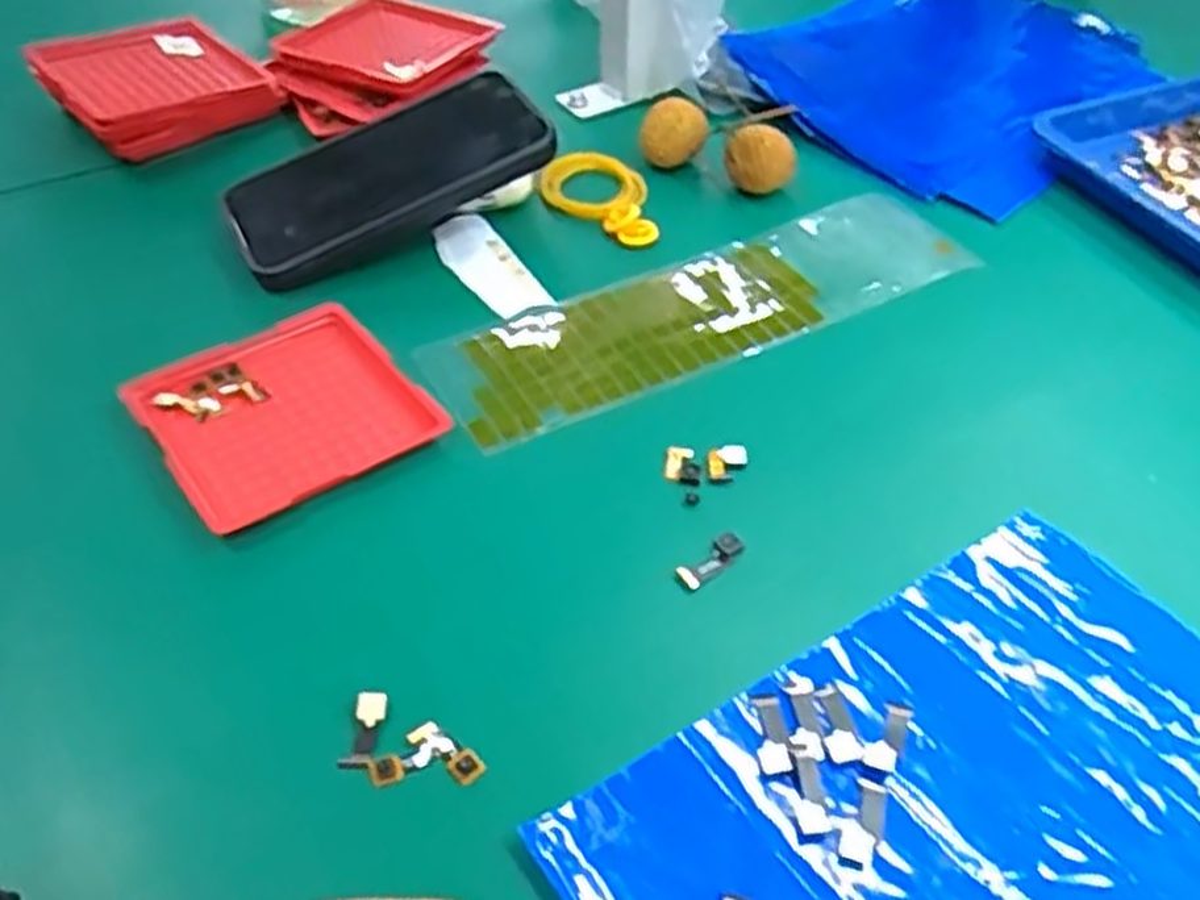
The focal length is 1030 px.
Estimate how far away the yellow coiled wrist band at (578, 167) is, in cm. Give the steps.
Opposite edges: (538, 186), (647, 186)
Actual span ≈ 5.8 cm
Apparent span = 647 - 538 = 109 px
Depth = focal length · actual span / apparent span = 1030 · 5.8 / 109 = 54.8 cm
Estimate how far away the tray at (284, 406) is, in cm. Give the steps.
Opposite edges: (164, 465), (391, 357)
Actual span ≈ 10.3 cm
Apparent span = √((391 - 164)² + (465 - 357)²) = 251 px
Depth = focal length · actual span / apparent span = 1030 · 10.3 / 251 = 42.3 cm
